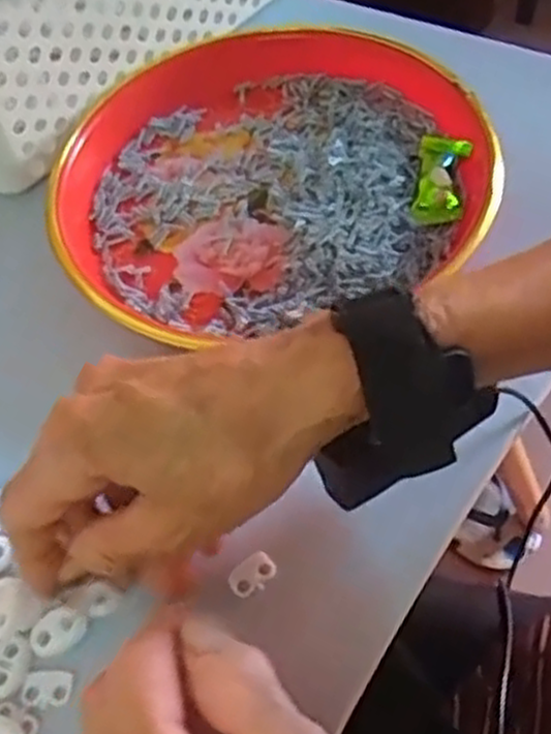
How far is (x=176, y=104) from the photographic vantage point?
461 millimetres

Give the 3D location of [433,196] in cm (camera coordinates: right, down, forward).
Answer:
(7.8, -8.4, 39.6)

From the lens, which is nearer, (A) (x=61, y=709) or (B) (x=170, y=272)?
(A) (x=61, y=709)

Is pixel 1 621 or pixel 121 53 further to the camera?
pixel 121 53

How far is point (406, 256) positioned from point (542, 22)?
1552 millimetres

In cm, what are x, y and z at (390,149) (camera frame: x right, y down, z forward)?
(5.9, -11.3, 41.4)

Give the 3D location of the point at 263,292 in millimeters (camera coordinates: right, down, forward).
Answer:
(-6, -36, 384)

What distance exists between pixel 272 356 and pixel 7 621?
144mm

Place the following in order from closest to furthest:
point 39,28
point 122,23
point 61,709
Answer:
point 61,709 → point 39,28 → point 122,23

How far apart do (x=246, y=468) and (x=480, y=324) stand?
0.083 metres

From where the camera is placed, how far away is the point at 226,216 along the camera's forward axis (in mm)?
415

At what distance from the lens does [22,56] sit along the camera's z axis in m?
0.390

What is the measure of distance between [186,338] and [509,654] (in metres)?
0.280

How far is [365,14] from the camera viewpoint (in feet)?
1.666

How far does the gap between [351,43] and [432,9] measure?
1980 mm

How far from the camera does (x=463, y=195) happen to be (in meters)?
0.394

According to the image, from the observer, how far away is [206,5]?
0.470 metres

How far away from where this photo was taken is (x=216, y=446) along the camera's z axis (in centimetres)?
24.3

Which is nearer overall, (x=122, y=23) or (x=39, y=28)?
(x=39, y=28)

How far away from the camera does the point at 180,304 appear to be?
1.273ft

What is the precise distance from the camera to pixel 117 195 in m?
0.432

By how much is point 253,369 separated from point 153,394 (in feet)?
0.107

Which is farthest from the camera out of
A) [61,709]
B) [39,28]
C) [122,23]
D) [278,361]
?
[122,23]
